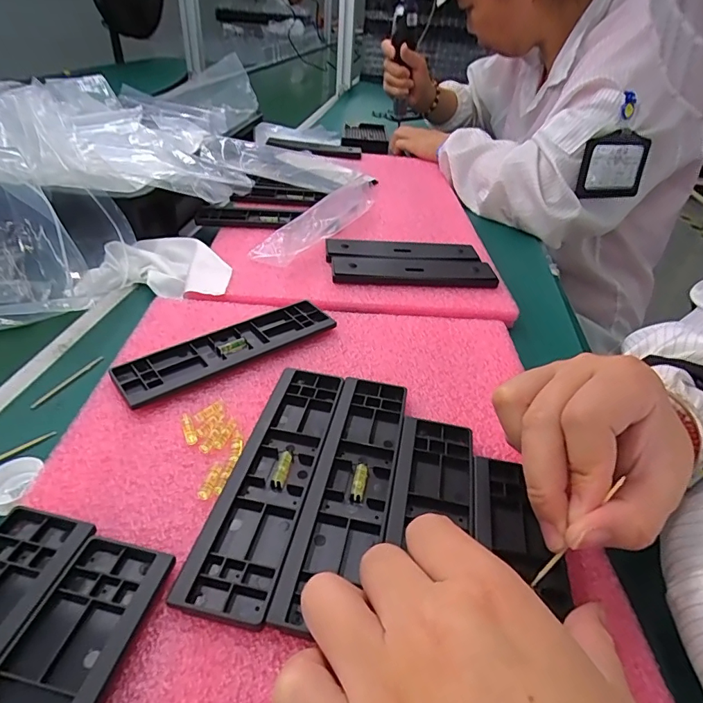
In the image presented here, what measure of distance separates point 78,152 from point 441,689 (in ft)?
1.720

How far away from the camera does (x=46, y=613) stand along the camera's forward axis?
0.186 meters

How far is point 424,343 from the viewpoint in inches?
14.34

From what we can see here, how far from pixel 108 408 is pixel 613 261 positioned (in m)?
0.788

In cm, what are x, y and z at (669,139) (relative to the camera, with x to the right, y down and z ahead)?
(42.7, -28.5, 61.4)

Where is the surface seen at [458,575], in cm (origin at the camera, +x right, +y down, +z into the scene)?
(3.4, 7.2, 14.7)

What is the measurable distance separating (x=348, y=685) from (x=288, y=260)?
36.7 centimetres

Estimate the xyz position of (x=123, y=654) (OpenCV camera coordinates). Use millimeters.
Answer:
(-90, 120, 181)

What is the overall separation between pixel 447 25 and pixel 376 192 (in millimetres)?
1265

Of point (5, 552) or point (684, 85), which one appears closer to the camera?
point (5, 552)

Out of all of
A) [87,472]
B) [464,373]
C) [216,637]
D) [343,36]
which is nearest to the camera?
[216,637]

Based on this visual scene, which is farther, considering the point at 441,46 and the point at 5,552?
the point at 441,46

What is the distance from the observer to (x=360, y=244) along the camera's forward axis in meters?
0.484

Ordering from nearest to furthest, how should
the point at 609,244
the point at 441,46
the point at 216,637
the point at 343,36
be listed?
the point at 216,637 → the point at 609,244 → the point at 343,36 → the point at 441,46

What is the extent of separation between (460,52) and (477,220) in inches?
49.43

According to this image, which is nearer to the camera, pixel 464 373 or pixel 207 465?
pixel 207 465

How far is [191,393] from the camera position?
0.298 meters

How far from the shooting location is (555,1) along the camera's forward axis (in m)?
0.651

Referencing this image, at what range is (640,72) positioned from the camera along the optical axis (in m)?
0.545

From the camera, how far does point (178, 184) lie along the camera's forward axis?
462 millimetres

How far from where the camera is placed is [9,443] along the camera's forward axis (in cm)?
28.0

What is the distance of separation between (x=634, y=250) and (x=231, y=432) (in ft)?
2.537

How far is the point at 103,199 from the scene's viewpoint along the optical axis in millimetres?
433
